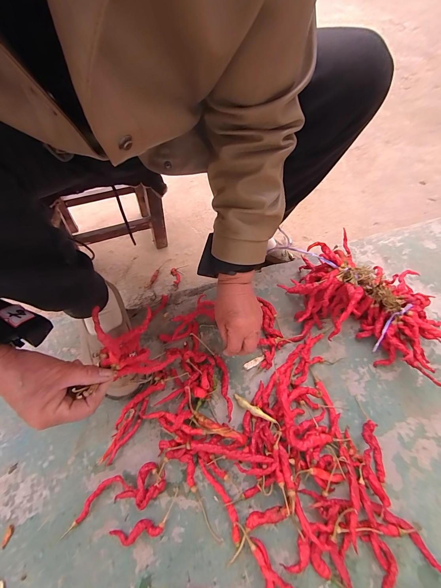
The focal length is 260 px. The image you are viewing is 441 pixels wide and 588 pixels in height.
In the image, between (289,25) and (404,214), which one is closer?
(289,25)

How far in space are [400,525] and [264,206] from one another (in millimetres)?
440

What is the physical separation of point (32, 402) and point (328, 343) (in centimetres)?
43.6

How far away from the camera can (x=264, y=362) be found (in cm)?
43.8

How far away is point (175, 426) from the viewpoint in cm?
36.6

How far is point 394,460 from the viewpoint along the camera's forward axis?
1.225 ft

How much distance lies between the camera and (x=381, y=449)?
38.0 cm

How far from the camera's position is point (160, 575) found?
309mm

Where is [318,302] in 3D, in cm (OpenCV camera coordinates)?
(17.0, 1.5, 44.5)

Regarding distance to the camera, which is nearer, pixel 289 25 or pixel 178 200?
pixel 289 25

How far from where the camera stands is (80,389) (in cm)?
27.1

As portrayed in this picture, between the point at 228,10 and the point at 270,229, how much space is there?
0.755 ft

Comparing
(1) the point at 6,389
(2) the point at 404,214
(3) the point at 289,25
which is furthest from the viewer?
(2) the point at 404,214

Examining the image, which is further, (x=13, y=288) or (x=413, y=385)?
(x=413, y=385)

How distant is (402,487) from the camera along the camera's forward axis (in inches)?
14.03

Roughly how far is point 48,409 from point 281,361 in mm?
338

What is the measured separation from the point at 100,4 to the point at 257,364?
0.429 meters

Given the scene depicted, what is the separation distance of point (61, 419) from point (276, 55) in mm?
378

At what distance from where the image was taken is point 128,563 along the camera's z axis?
31.5 cm

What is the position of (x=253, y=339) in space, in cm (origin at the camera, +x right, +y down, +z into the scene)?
(4.8, 6.5, 36.7)

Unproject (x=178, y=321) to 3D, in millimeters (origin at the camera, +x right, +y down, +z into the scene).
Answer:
(-76, 50, 467)

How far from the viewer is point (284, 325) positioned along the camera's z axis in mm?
484

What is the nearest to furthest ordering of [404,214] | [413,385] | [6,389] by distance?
[6,389] < [413,385] < [404,214]
